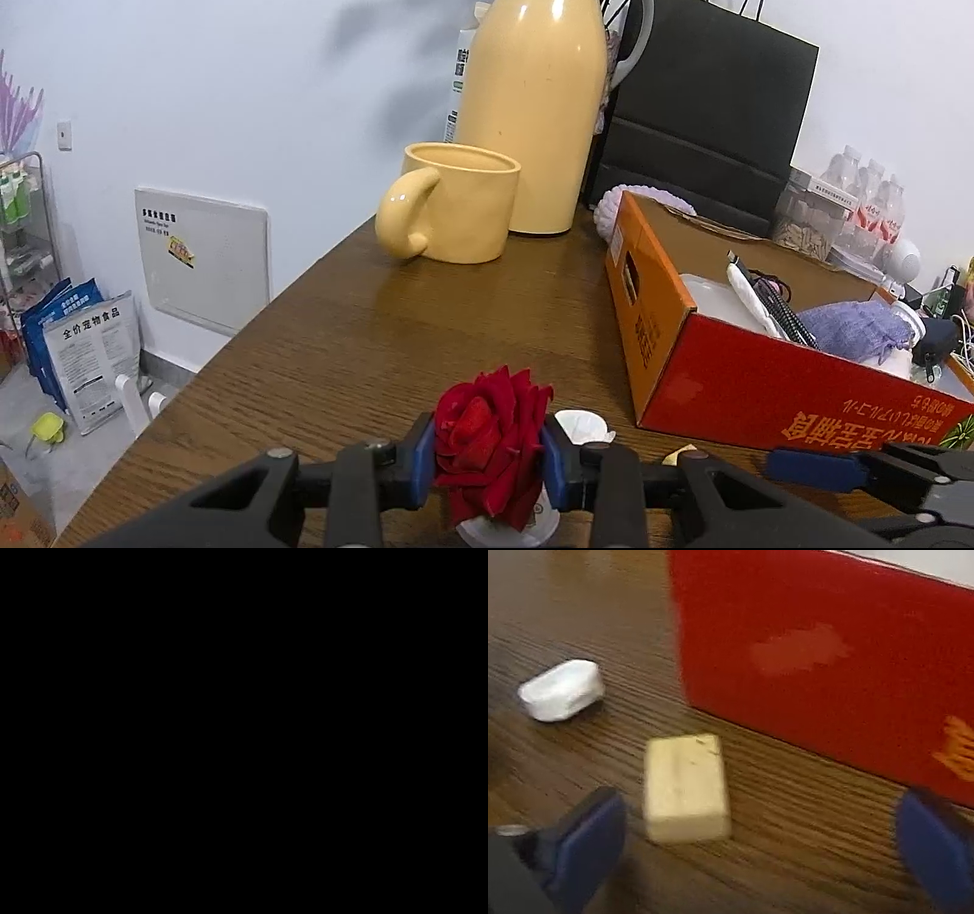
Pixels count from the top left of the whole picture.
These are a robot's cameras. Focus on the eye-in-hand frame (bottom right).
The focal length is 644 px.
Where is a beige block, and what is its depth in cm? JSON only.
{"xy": [686, 787], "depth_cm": 17.0}
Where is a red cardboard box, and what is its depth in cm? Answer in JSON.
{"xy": [938, 670], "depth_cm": 15.3}
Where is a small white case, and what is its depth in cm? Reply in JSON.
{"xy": [561, 689], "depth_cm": 20.4}
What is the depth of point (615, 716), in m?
0.214
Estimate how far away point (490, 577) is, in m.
0.300
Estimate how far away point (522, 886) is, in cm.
7.4
